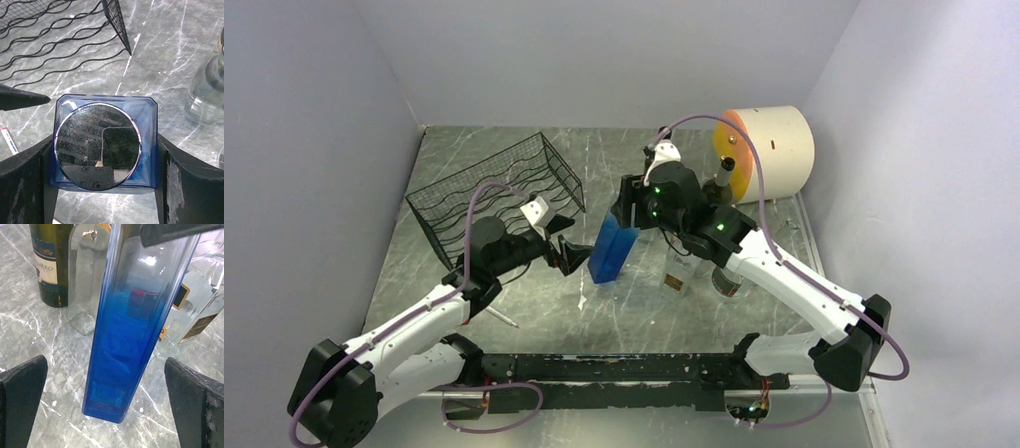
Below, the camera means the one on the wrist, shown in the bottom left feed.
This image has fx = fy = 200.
Measured from the camera, the blue bottle near <126, 340> is 18.6 cm away.
The depth at the spot at pixel <190, 431> is 10.1 cm.
The depth at the spot at pixel <201, 387> is 9.1 cm.
Of the spot at pixel <143, 291> and the spot at pixel <161, 384>, the more distant from the viewpoint is the spot at pixel <161, 384>.
By my estimate, the spot at pixel <36, 260> is 34.7 cm from the camera.
The estimated distance from the spot at pixel <201, 387> to the blue bottle near <126, 340> is 10.1 cm.
The range from the camera to the spot at pixel <46, 351> is 36.7 cm.
The distance from the camera to the spot at pixel <18, 369> is 11.1 cm.
